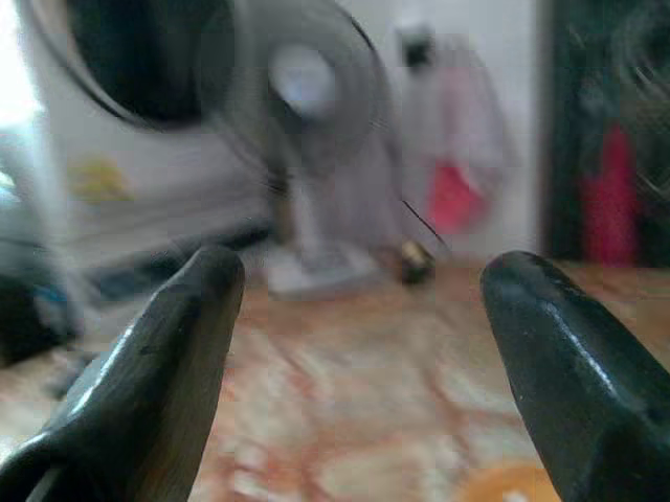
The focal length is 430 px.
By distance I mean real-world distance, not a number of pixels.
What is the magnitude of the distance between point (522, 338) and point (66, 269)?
0.992 metres

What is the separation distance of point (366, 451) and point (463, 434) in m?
0.101

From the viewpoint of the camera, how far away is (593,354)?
0.211 feet

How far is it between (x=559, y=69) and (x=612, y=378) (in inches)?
37.53

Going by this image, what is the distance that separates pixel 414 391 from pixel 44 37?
848mm

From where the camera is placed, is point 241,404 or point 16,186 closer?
point 241,404

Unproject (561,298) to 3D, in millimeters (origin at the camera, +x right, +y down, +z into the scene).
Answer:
(40, 8, 76)

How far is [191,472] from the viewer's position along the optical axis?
0.070 meters

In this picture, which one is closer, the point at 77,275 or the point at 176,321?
the point at 176,321

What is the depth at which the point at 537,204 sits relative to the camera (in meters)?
0.898

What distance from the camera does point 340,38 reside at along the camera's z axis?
882 mm

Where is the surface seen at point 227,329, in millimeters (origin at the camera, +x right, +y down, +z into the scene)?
(-24, 17, 91)

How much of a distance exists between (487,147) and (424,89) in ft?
0.626

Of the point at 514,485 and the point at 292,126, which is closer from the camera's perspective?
the point at 514,485

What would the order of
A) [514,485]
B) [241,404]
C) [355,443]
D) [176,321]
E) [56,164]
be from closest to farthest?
[176,321], [514,485], [355,443], [241,404], [56,164]

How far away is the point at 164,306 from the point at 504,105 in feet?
3.059

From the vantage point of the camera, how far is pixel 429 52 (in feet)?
2.943

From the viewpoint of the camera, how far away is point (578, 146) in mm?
876

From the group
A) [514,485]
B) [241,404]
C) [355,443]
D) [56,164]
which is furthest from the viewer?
[56,164]

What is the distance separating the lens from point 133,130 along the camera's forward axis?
33.69 inches

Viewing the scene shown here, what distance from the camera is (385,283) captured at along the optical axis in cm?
84.9

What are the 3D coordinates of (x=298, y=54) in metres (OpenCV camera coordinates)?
(-0.082, -0.400, 0.871)

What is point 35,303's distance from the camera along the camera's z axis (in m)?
0.856
